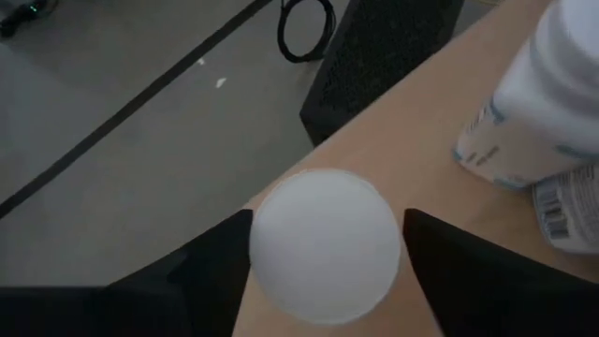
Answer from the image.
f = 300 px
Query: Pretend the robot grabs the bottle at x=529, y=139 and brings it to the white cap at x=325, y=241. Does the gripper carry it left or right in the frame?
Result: left
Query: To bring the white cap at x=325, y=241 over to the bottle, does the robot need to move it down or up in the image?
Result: up
